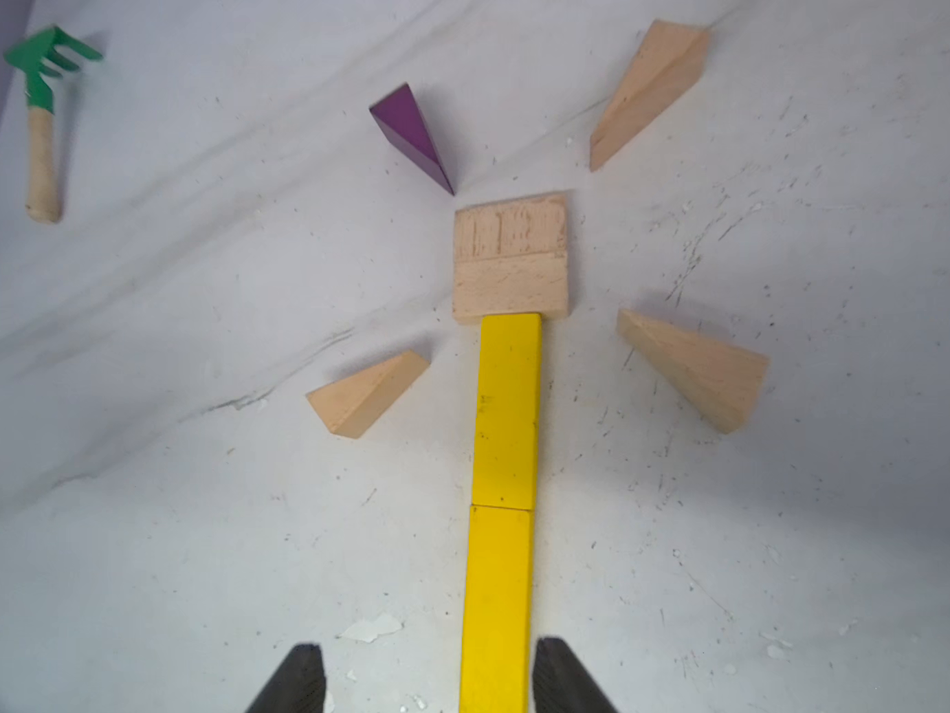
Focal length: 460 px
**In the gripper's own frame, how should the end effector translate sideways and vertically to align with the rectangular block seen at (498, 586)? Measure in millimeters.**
right: 33 millimeters; down: 80 millimeters

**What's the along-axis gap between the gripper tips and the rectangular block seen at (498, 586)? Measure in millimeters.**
~97 millimeters

